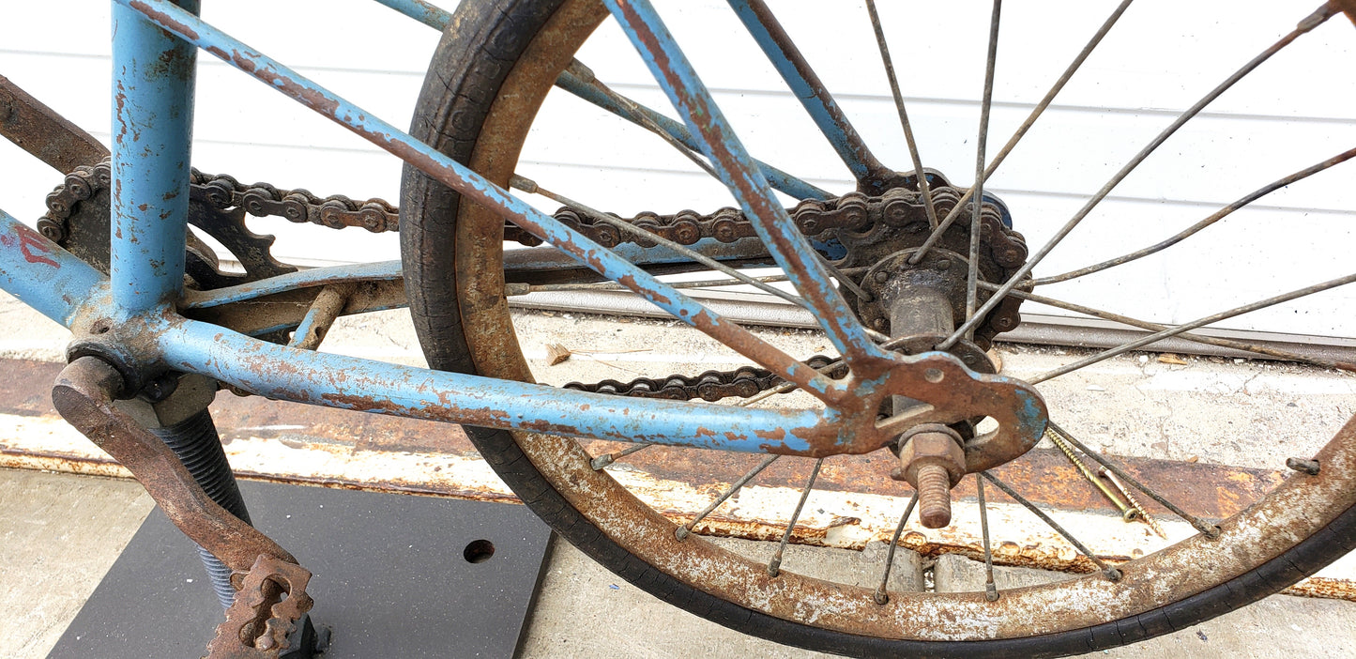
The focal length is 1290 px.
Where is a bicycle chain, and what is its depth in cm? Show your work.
Location: (608, 235)
Endpoints: (52, 207), (1014, 268)
Apparent size = sqrt((1014 - 52)^2 + (268 - 207)^2) = 964 px
True size ≈ 38.0 cm
Distance = focal length * true size / apparent size = 1290 * 38.0 / 964 = 50.9 cm
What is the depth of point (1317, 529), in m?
0.49
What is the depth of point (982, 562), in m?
0.65
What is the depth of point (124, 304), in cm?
48.7
